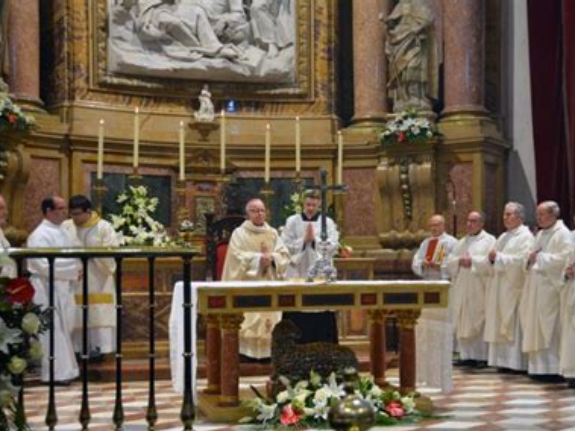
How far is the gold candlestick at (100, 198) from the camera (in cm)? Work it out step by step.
Edges: (102, 176), (99, 215)
Real size ≈ 39.4 cm
Apparent size = √((102 − 99)² + (215 − 176)²) = 39 px
Focal length ≈ 990 px
Depth = focal length × real size / apparent size = 990 × 39.4 / 39 = 1000.2 cm
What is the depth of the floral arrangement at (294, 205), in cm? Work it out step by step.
Edges: (293, 192), (293, 214)
Real size ≈ 23.5 cm
Apparent size = 214 − 192 = 22 px
Depth = focal length × real size / apparent size = 990 × 23.5 / 22 = 1057.5 cm
